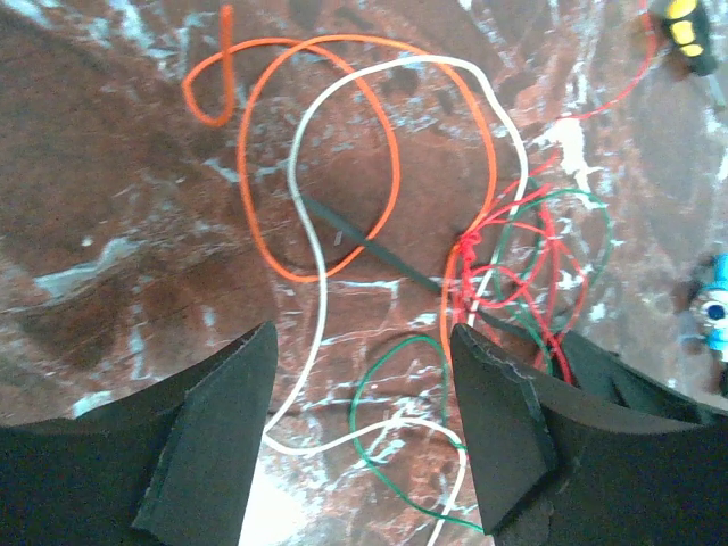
is pixel (338, 462) more distant from the lens than pixel (66, 99)
Yes or no? Yes
What's the front-to-back distance from pixel (551, 501) to pixel (530, 98), relative to the camera? 7.4 inches
Please report the distance between the lens and pixel (438, 267). 8.9 inches
Tell me: pixel (274, 449) or pixel (130, 221), which is nearer the camera? Pixel (130, 221)
Estimate how far pixel (338, 462) lies from pixel (530, 98) in the physical scene. 8.8 inches
Tell me the distance between pixel (66, 99) and pixel (551, 501). 6.3 inches
